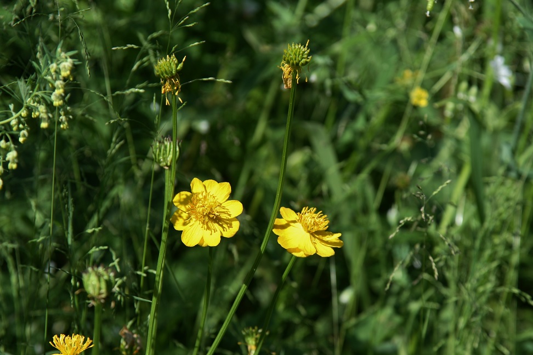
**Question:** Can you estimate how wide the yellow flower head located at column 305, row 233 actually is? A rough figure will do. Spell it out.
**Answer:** four centimetres

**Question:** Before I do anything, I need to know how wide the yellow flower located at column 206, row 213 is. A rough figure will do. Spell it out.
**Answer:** three centimetres

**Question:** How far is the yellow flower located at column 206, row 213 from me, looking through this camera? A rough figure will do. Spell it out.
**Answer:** forty centimetres

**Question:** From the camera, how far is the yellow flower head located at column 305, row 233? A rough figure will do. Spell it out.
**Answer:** forty centimetres

